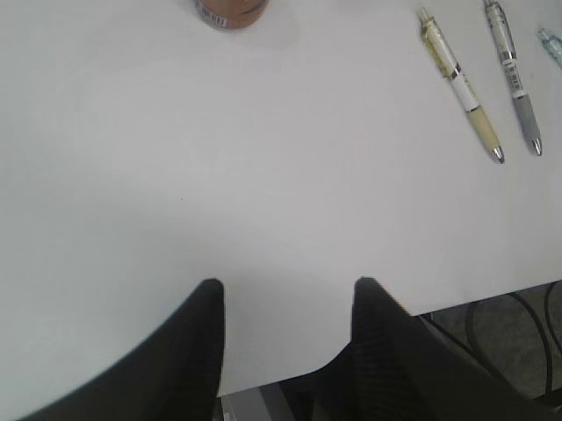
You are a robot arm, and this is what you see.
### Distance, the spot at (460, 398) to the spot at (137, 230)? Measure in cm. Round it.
27 centimeters

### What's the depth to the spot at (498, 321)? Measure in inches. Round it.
50 inches

